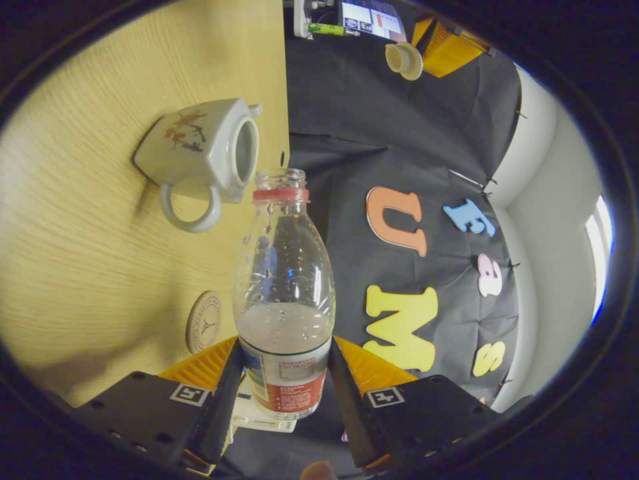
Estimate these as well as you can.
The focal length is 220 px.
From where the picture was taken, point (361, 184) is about 899 millimeters away.
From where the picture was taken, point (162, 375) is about 62 millimeters away.
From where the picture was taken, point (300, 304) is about 104 millimeters away.
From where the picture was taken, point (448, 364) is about 580 millimeters away.
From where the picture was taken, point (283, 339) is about 100 millimeters away.
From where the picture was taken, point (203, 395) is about 53 millimeters away.
